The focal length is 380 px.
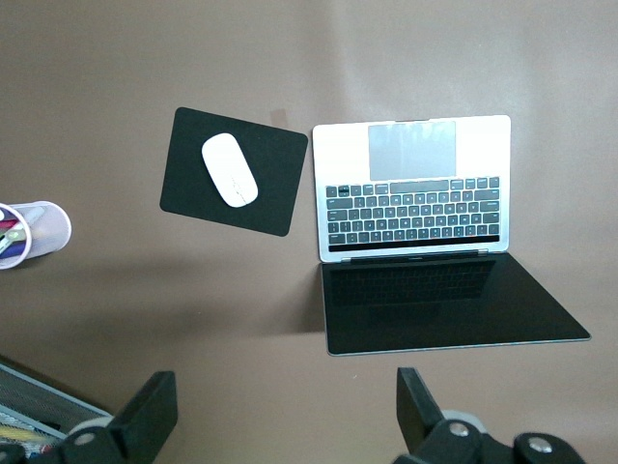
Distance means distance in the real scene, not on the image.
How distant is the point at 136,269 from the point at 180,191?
14.6cm

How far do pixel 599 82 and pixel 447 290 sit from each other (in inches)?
15.82

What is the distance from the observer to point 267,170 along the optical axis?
581 millimetres

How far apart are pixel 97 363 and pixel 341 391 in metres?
0.415

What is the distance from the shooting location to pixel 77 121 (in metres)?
0.570

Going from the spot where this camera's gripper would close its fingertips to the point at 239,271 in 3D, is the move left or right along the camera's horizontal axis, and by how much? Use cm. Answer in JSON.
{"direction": "left", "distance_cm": 10.6}

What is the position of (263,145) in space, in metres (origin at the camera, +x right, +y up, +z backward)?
(-0.075, 0.139, -0.576)

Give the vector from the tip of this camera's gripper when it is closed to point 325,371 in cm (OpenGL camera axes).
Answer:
(3.4, -16.6, -46.5)

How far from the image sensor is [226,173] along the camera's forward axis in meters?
0.561

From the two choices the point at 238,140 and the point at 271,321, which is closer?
the point at 238,140

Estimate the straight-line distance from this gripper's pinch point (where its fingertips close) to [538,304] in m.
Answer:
0.427

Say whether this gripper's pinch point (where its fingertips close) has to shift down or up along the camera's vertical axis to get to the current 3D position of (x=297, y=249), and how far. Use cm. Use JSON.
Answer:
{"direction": "up", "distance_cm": 4.0}

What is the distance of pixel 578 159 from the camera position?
582 millimetres

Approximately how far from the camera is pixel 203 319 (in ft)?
2.017

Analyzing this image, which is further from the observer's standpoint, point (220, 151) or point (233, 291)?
point (233, 291)

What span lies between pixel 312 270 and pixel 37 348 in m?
0.479

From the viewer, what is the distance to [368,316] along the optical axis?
18.58 inches

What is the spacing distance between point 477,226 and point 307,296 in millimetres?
293

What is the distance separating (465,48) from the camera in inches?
22.01

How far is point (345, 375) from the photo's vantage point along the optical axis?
63.0 cm

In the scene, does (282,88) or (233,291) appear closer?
(282,88)

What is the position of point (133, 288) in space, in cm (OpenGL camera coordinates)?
(-29.1, -8.6, -60.7)

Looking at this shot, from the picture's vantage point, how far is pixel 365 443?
2.120ft

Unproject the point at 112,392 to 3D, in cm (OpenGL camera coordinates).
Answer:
(-34.0, -26.7, -63.1)

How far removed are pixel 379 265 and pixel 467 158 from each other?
0.214 metres
